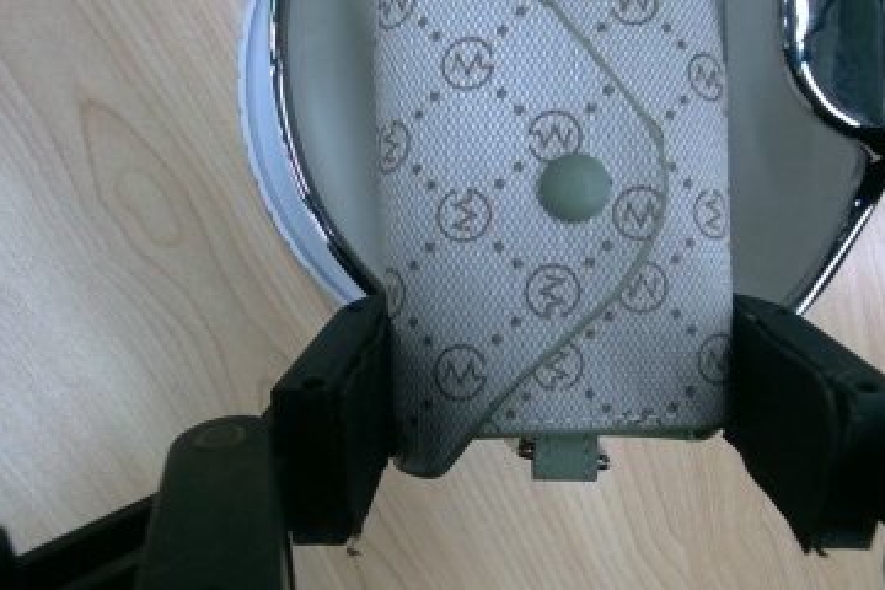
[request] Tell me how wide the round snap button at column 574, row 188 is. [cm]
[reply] I'd say 1.1 cm.
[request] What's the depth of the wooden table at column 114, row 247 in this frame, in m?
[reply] That's 0.162 m.
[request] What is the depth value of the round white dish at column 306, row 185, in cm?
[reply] Its depth is about 11.0 cm.
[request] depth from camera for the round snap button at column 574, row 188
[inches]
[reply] Close to 3.1 in.
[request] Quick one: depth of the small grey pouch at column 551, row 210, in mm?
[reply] Depth: 81 mm.
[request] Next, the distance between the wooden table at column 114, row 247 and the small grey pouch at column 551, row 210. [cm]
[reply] It comes to 15.2 cm.
